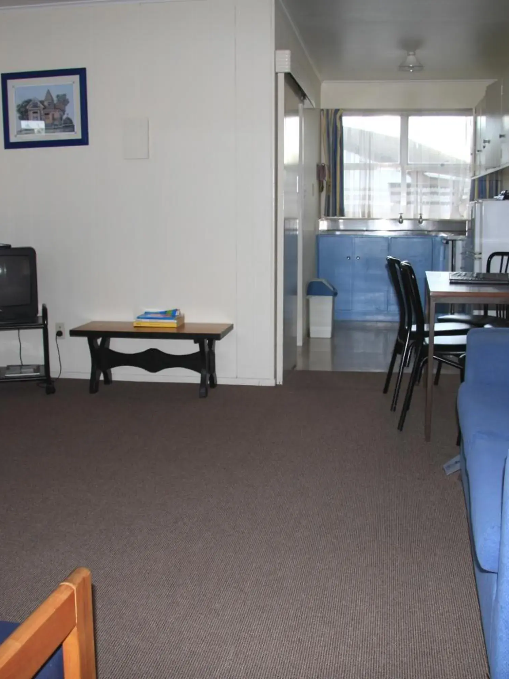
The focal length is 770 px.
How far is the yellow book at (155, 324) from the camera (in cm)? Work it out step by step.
Endpoints: (133, 325), (183, 323)
True size ≈ 32.5 cm
Size in the image = √((183 - 133)² + (325 - 323)²) = 50 px
Depth = focal length · true size / size in the image = 770 · 32.5 / 50 = 500.5 cm
